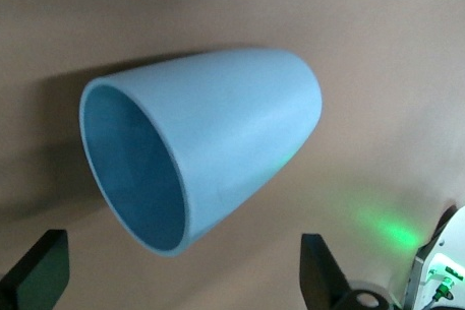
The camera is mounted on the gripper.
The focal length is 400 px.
<question>What's the left-right, up-down, front-back correction to get the jaws on the cup @ (201, 142)? [centimetres] Reply in plain English.</question>
<answer>Looks like 0.8 centimetres to the right, 5.2 centimetres up and 2.3 centimetres back.</answer>
